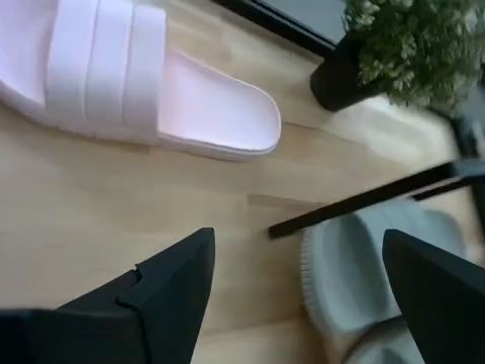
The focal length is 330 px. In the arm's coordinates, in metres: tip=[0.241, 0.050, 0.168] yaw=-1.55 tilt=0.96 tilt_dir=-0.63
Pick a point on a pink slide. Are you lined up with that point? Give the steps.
Pink slide: pixel (76, 60)
Spot straight below the gripper: (125, 277)
Error right in the picture ~ -0.065 m
Error up in the picture ~ 0.130 m
Picture right, in the arm's axes = (cos(yaw), sin(yaw)) = (cos(-1.55), sin(-1.55)) = (0.021, -1.000)
Picture up, in the arm's axes = (-sin(yaw), cos(yaw)) = (1.000, 0.021)
Move = error right * picture right + error up * picture up = -0.065 * (0.021, -1.000) + 0.130 * (1.000, 0.021) = (0.129, 0.068) m
New position = tip + move = (0.241, 0.050) + (0.129, 0.068) = (0.370, 0.118) m
Length of the move = sqrt(0.129**2 + 0.068**2) = 0.146 m
Lined up (within 0.02 m)? 0.146 >= 0.02, so no
